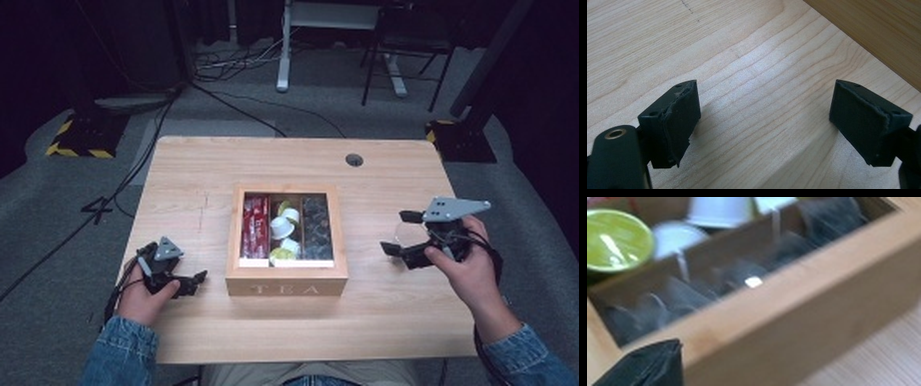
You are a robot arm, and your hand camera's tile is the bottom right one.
- So is pixel 885,379 further from the camera than 600 millimetres, would you say? Reply YES or NO.
- NO
- the depth at pixel 798,230? I need it in mm. No need to be exact. Don't use digits.
- two hundred ninety-two millimetres
- Pixel 725,373 is how far from the camera? I need it in mm. No need to be exact. Don't use digits.
- two hundred twelve millimetres
- In this photo, does pixel 888,252 lie less than 200 millimetres from the point the shot was taken from? Reply YES or NO.
- NO
- Which one is farther, camera-wise: pixel 601,269 or pixel 638,213?
- pixel 638,213
- How far from the camera would you say pixel 740,219 is? I need it in mm. No need to be exact. Don't use digits.
- two hundred ninety-six millimetres
